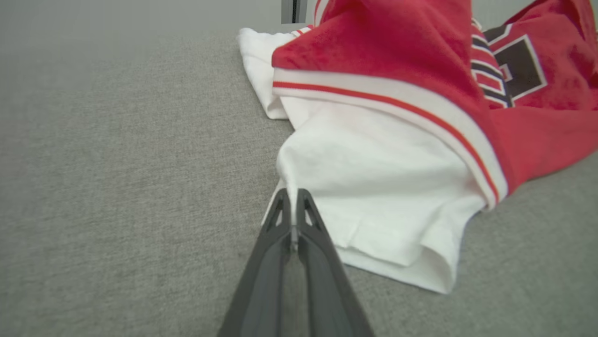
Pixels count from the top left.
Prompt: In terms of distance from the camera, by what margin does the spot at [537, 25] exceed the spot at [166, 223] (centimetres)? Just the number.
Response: 4.7

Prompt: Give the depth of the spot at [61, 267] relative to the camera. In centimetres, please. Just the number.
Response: 9.1

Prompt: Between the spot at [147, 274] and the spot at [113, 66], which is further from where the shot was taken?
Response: spot at [113, 66]

